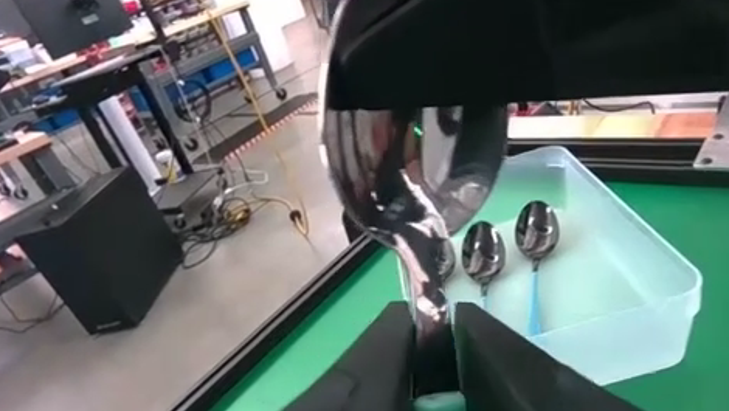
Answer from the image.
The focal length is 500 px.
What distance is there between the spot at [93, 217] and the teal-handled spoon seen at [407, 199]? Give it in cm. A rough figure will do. 266 centimeters
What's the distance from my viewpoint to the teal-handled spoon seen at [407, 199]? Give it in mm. 105 millimeters
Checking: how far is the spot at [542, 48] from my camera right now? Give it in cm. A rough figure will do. 8 centimeters
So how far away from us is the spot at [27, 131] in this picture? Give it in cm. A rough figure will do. 284 centimeters
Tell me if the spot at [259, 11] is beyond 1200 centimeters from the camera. no
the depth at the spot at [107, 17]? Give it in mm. 3233 millimeters
